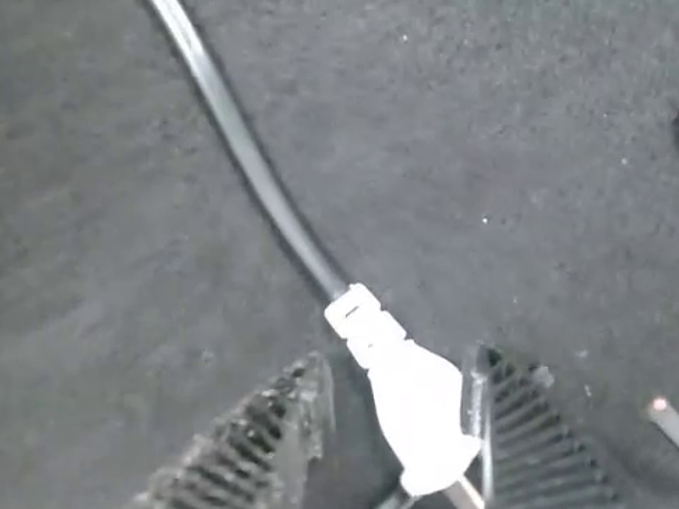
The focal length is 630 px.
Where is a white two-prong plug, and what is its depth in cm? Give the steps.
Pixel: (414, 412)
Edge pixels: (368, 290), (454, 481)
Apparent size = √((454 - 368)² + (481 - 290)²) = 209 px
Physical size ≈ 4.1 cm
Depth = focal length · physical size / apparent size = 630 · 4.1 / 209 = 12.4 cm
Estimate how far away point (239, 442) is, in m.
0.100
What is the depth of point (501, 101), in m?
0.123
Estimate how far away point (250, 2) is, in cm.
11.3
